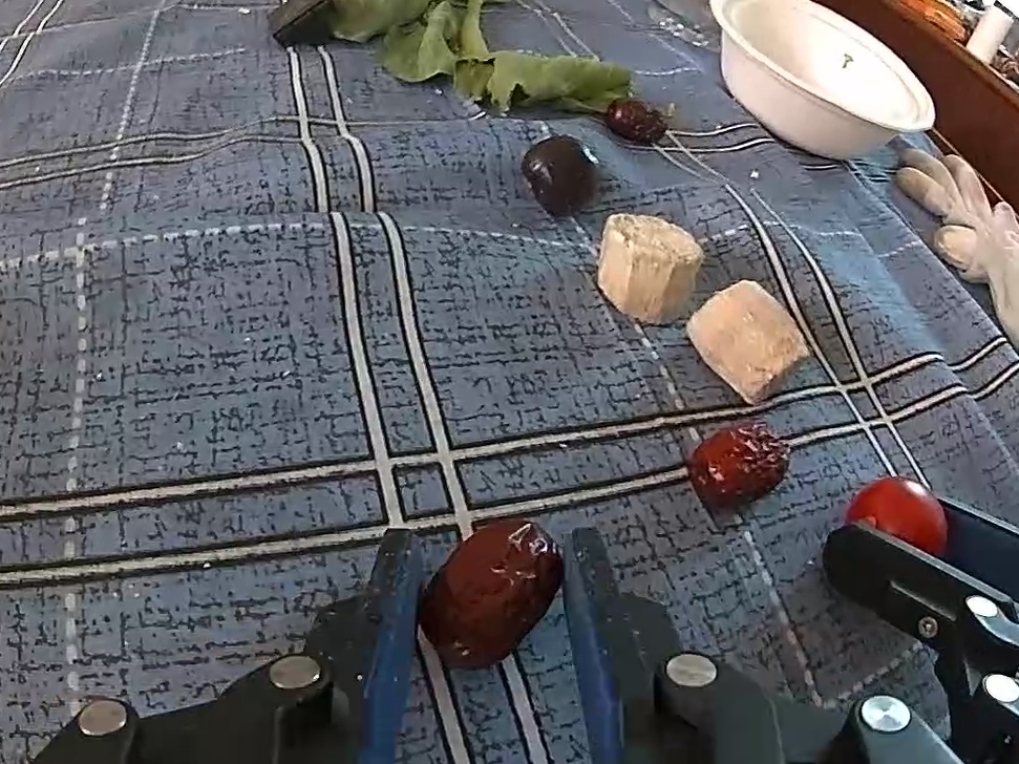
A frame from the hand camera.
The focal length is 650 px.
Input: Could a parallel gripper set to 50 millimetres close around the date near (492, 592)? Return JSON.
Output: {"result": true}
